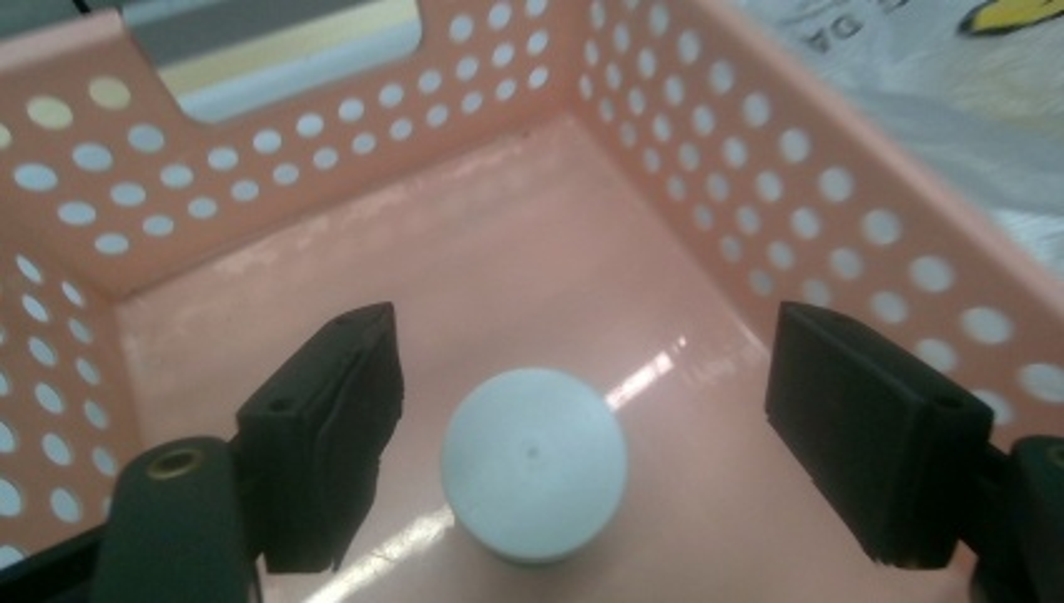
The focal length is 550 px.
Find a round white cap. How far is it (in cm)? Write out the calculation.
Location: (533, 461)
Edge pixels: (533, 368), (533, 561)
Size in the image = 561 - 368 = 193 px
Physical size ~ 4.1 cm
Distance from the camera = focal length * physical size / size in the image = 550 * 4.1 / 193 = 11.7 cm
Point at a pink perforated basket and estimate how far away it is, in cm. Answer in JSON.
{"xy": [879, 227], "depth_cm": 13.2}
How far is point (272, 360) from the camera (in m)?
0.187
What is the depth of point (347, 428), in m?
0.075
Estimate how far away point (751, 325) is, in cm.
19.1
